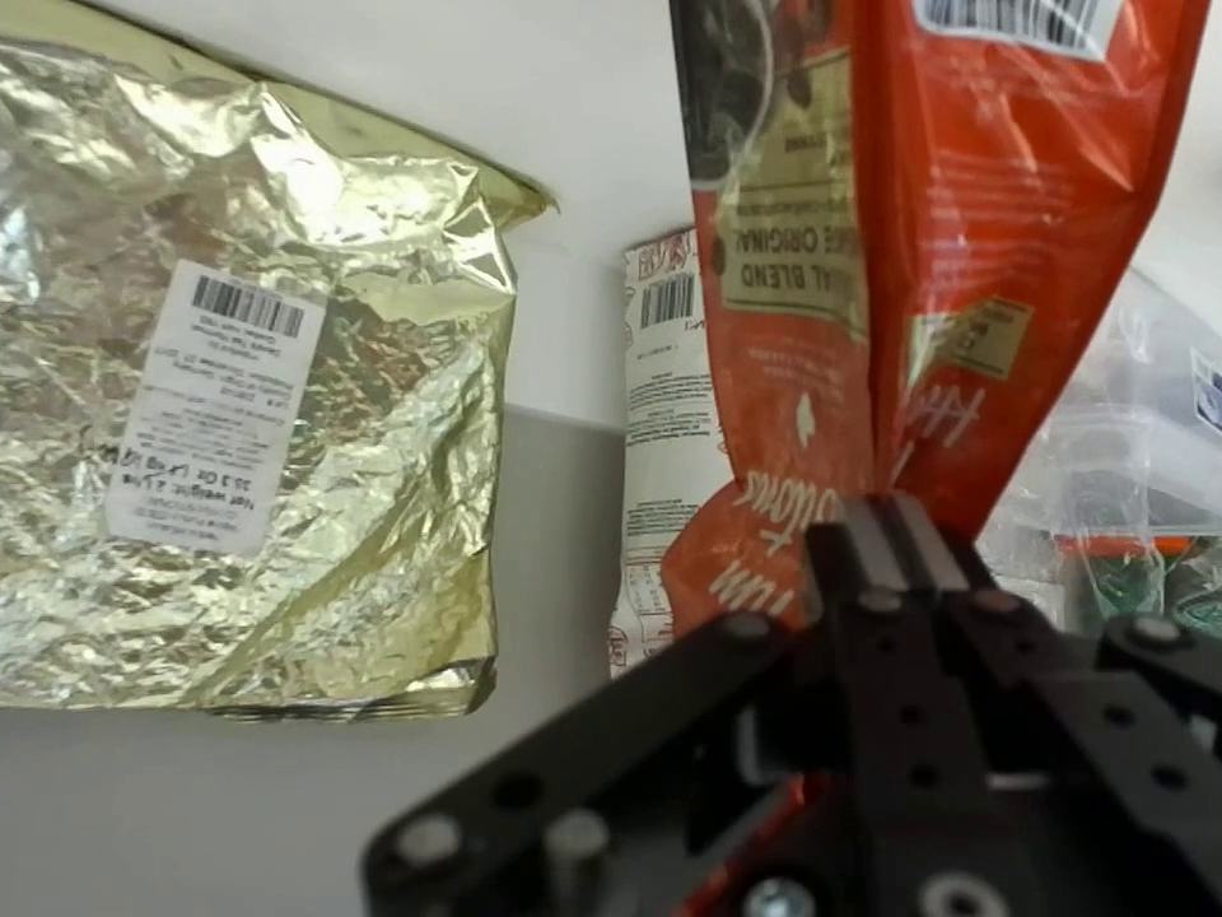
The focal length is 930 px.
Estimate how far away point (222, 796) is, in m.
0.400
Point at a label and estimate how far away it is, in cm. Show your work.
Location: (196, 473)
Endpoints: (177, 545), (247, 283)
Span in the image = sqrt((247 - 177)^2 + (545 - 283)^2) = 271 px
True span: about 10.7 cm
Depth = focal length * true span / span in the image = 930 * 10.7 / 271 = 36.7 cm
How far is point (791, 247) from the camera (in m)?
0.172
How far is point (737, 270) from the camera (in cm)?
19.1
